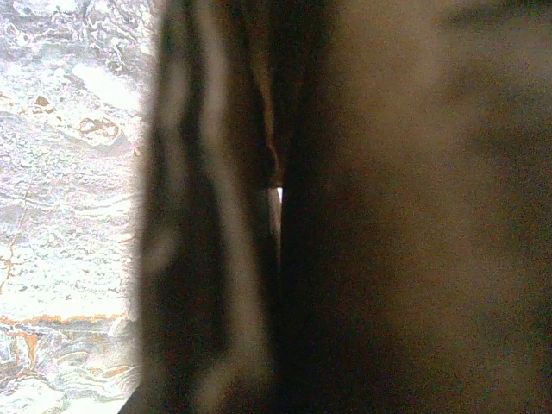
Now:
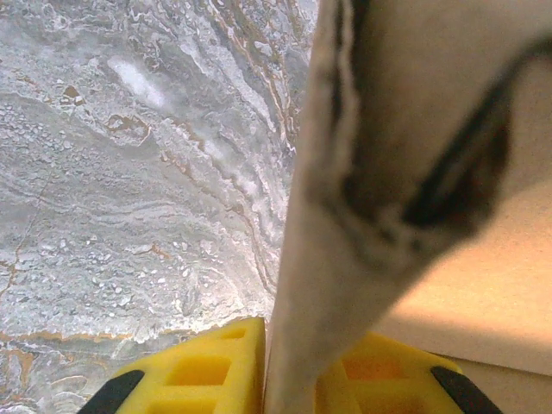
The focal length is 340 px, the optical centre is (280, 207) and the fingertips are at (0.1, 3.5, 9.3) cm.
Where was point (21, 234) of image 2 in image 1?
[13, 232]
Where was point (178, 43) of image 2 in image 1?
[137, 45]
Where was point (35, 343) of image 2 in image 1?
[38, 325]
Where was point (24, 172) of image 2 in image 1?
[8, 178]
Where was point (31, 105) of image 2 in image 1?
[7, 117]
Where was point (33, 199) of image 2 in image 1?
[19, 201]
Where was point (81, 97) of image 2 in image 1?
[51, 105]
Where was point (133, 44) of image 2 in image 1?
[94, 51]
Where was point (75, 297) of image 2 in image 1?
[68, 284]
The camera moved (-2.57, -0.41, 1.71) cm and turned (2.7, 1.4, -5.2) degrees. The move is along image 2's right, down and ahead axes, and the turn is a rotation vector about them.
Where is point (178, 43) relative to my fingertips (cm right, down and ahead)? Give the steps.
Same point in image 1: (137, 45)
Lens distortion: small
Without the rotation = (137, 45) rotated by (-2.7, -1.4, 5.2) degrees = (145, 50)
Shift in x = 145 - 178 = -33 px
Pixels from centre = 145 - 280 = -135 px
Depth = (focal length · move right - pixels from centre · move ahead) / shift = (340 · (-2.57) - (-135) · 1.71) / (-33) = (-873.8 - (-230.85)) / (-33) = -642.95 / (-33) = 19.5 cm
Right of the camera = (x - centre x) · depth / focal length = (178 - 280) · 19.5 / 340 = -5.8 cm
Down from the camera = (y - centre y) · depth / focal length = (43 - 207) · 19.5 / 340 = -9.4 cm
Offset = (right, down, depth) - fingertips = (-5.8, -9.4, 19.5) - (0.1, 3.5, 9.3) = (-5.9, -12.9, 10.2) cm
Between the fingers? no
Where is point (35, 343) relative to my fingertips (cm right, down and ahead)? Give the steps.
Same point in image 1: (38, 325)
Lens distortion: small
Without the rotation = (38, 325) rotated by (-2.7, -1.4, 5.2) degrees = (10, 322)
Shift in x = 10 - 35 = -25 px
Pixels from centre = 10 - 280 = -270 px
Depth = (focal length · move right - pixels from centre · move ahead) / shift = (340 · (-2.57) - (-270) · 1.71) / (-25) = (-873.8 - (-461.7)) / (-25) = -412.1 / (-25) = 16.5 cm
Right of the camera ≈ -12.1 cm
Down from the camera ≈ 6.7 cm
Offset = (right, down, depth) - fingertips = (-12.1, 6.7, 16.5) - (0.1, 3.5, 9.3) = (-12.2, 3.2, 7.2) cm
Between the fingers? no
